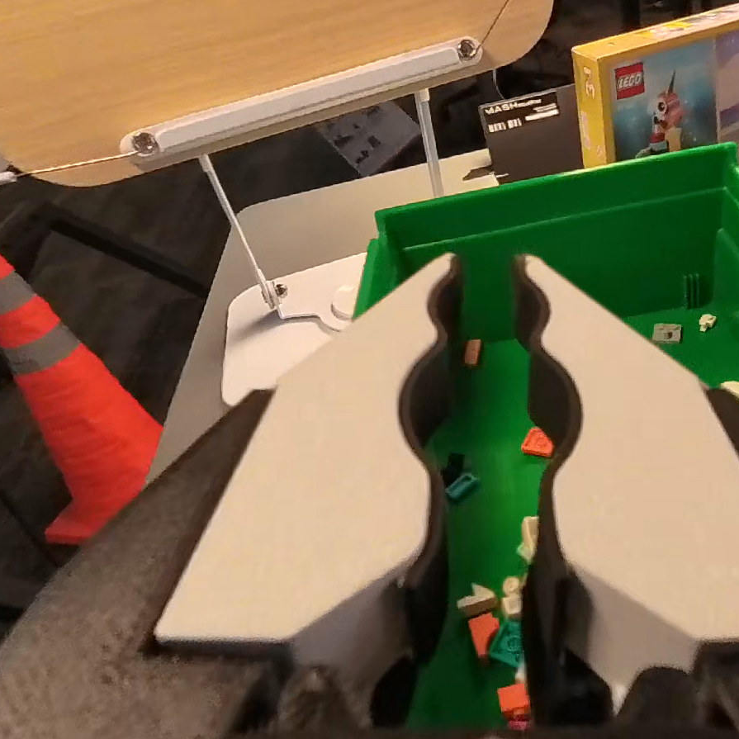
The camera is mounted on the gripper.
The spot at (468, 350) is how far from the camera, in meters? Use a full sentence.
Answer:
The range from the camera to the spot at (468, 350) is 0.417 m.
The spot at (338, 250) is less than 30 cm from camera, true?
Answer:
no
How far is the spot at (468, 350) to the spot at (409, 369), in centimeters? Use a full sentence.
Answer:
Taking depth into account, the spot at (468, 350) and the spot at (409, 369) are 32.3 cm apart.
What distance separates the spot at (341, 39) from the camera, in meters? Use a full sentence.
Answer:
The spot at (341, 39) sits 0.395 m from the camera.
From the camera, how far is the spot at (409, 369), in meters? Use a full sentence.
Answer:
In camera coordinates, the spot at (409, 369) has a depth of 0.100 m.
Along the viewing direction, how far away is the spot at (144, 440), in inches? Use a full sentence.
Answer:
The z-distance from the camera to the spot at (144, 440) is 61.0 in.
